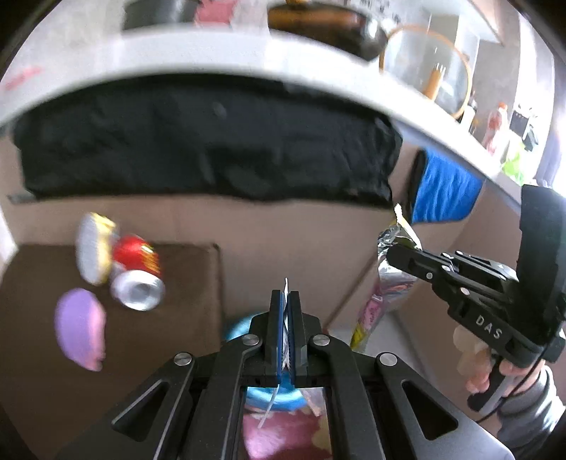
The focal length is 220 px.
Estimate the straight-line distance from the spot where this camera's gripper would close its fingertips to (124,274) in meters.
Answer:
0.209

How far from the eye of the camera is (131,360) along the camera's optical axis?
0.604 feet

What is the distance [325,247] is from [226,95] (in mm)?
345

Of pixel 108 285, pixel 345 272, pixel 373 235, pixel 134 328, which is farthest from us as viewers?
pixel 345 272

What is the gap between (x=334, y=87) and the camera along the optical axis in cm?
22.9

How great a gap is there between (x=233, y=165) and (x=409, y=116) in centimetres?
29.1

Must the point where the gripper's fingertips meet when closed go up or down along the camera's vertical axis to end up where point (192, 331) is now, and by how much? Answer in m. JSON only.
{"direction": "down", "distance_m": 0.084}

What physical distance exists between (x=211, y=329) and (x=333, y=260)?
0.322 metres

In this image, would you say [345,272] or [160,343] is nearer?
[160,343]

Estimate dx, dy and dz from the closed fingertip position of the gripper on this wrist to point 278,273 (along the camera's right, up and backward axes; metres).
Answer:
(-0.011, -0.043, -0.346)

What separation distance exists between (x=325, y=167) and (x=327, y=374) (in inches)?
11.74

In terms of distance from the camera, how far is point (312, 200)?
36.4cm

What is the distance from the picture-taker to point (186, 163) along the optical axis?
0.250 metres

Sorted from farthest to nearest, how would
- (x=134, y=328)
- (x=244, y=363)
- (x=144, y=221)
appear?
(x=144, y=221) > (x=134, y=328) > (x=244, y=363)

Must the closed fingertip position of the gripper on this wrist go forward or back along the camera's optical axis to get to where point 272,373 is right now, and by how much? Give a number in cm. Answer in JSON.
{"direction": "back", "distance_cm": 6.6}

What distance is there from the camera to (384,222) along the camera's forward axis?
44.7 cm

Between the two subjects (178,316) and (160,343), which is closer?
(160,343)

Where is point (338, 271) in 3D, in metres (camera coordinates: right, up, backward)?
(0.134, -0.084, -0.528)

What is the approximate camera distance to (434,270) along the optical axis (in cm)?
12.0

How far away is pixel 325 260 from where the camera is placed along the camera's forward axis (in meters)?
0.484

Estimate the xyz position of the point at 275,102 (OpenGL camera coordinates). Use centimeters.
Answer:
(-1.1, 17.6, -24.2)

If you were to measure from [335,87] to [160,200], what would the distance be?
0.987ft

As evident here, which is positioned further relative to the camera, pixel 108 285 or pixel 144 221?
pixel 144 221

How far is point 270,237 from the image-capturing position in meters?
0.402

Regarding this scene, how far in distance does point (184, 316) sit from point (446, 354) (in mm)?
935

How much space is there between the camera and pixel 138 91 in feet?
0.581

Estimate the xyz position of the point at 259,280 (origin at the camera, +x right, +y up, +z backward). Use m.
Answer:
(-0.055, -0.094, -0.477)
